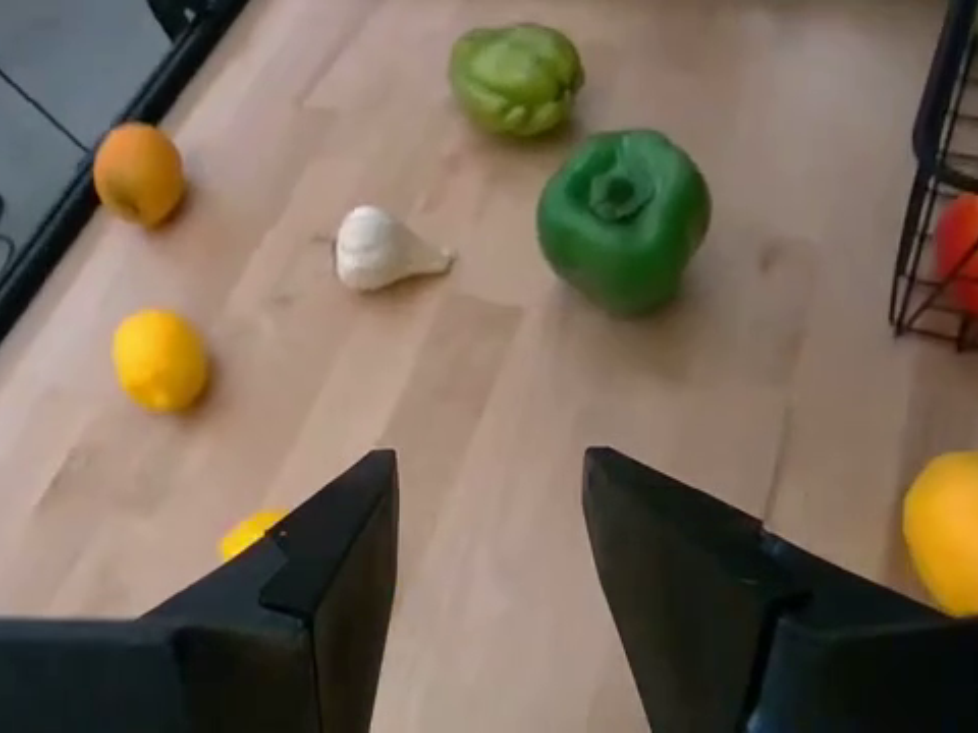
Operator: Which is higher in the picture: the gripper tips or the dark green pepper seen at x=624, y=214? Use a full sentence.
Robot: In the picture, the dark green pepper seen at x=624, y=214 appears higher than the gripper tips.
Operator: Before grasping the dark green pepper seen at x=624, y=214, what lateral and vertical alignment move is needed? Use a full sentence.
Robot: The lateral and vertical move bringing the gripper in line with the dark green pepper seen at x=624, y=214 is 7.9 centimeters to the right and 2.1 centimeters up.
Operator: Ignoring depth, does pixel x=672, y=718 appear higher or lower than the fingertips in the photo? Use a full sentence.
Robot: Pixel x=672, y=718 is lower in the photo.
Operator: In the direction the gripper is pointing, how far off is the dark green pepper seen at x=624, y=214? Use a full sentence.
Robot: The approach depth from the fingertips to the dark green pepper seen at x=624, y=214 is about 20.7 centimeters.
